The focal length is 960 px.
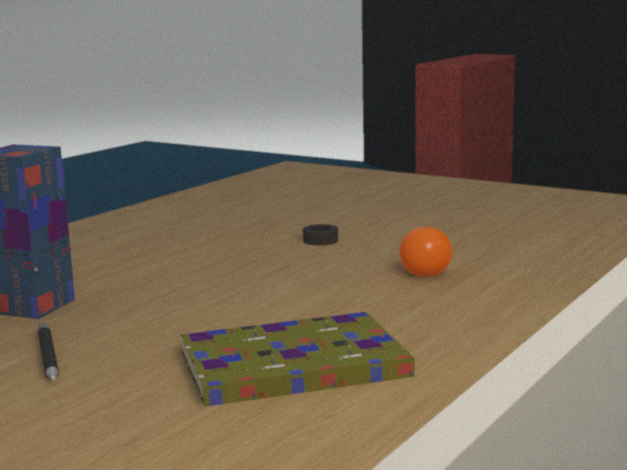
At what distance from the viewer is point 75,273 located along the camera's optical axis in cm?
127.2

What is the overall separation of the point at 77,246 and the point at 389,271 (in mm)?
473

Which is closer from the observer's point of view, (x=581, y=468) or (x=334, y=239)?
(x=581, y=468)

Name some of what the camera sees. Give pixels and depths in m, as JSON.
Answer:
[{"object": "box", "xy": [34, 232], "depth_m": 1.081}, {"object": "marker", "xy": [48, 351], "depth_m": 0.967}, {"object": "book", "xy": [293, 358], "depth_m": 0.916}]

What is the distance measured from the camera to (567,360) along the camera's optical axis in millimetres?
409

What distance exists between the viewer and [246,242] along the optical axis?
4.605 ft

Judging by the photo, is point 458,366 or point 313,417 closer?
point 313,417

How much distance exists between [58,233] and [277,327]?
30.4 centimetres

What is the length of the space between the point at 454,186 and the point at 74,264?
2.399ft

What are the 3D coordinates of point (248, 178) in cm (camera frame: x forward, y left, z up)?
(186.1, 12.5, 11.0)

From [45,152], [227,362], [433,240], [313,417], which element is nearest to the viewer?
[313,417]

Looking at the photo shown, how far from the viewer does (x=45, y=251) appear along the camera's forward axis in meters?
1.103

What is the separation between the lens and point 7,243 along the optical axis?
1089 millimetres

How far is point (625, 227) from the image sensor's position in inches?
56.40

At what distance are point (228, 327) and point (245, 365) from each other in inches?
6.41

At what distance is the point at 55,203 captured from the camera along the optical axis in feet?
3.654

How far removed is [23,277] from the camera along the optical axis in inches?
43.01

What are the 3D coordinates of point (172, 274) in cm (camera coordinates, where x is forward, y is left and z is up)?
(125.8, 18.5, -5.2)
